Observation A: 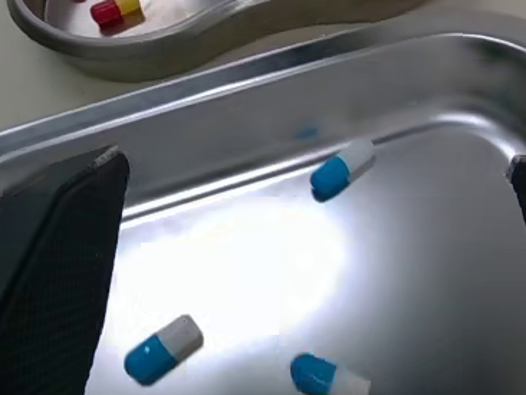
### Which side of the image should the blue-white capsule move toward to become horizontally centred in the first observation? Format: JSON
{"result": "right"}

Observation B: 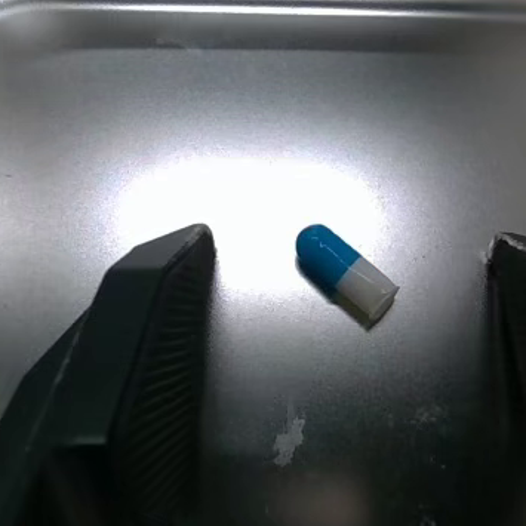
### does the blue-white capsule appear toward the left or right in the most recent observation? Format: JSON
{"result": "right"}

